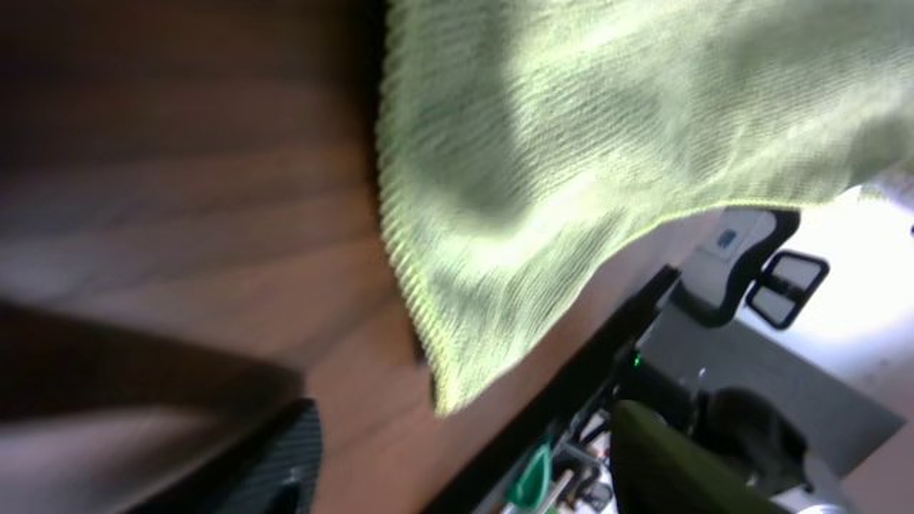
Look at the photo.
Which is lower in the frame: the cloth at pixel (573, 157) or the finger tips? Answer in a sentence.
In the frame, the finger tips appear lower than the cloth at pixel (573, 157).
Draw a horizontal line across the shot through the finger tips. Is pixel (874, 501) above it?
No.
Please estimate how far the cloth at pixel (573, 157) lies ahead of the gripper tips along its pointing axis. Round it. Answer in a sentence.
The gripper's remaining advance to be level with the cloth at pixel (573, 157) is 0.05 m.
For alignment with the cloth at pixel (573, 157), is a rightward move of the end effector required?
Yes.
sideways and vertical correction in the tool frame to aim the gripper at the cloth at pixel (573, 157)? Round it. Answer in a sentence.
To center the cloth at pixel (573, 157) on the tool axis, the gripper moves 0.03 m to the right and 0.04 m up.
